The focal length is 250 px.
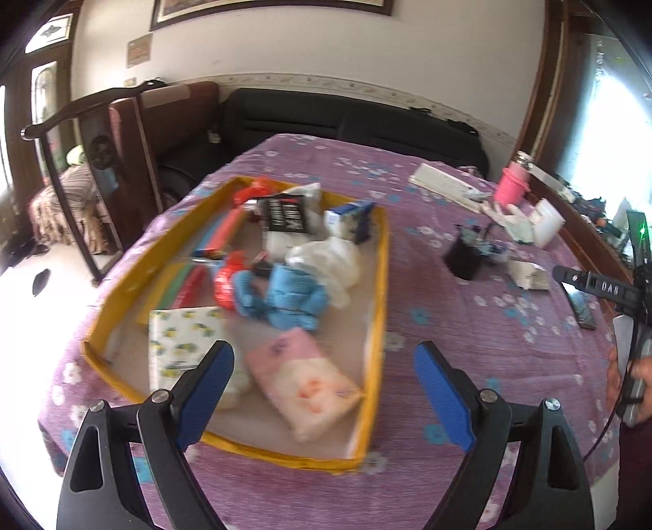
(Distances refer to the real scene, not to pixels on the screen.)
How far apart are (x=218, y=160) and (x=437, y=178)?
1216mm

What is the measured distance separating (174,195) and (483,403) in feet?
4.787

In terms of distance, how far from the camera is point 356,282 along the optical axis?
0.919 ft

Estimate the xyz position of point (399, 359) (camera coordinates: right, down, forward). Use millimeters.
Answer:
(70, 80, 218)

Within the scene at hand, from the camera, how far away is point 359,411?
16.7cm

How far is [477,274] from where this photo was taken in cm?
33.4

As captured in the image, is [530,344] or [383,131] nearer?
[530,344]

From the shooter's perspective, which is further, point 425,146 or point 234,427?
point 425,146

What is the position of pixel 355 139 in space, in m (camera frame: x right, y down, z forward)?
(0.187, -0.826, 1.371)

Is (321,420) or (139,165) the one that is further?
(139,165)

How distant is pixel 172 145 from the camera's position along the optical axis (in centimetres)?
110.6

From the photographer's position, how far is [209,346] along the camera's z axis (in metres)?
0.150

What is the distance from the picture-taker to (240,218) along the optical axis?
28.7 cm

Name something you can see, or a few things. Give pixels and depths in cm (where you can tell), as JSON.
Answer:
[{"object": "dark phone-like slab", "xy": [582, 310]}, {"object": "blue-and-white tissue box", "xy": [350, 215], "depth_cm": 28.5}, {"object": "blue cloth", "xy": [293, 297], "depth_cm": 19.9}, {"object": "black packet", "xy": [285, 211], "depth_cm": 28.1}, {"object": "white cloth", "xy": [326, 261], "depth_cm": 24.2}, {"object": "black pouch", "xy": [465, 261], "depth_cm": 30.8}]

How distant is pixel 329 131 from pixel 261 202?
1.356 m

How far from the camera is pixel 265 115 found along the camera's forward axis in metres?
1.345

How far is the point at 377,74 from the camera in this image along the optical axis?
4.214 ft

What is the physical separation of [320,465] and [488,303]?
0.298 metres
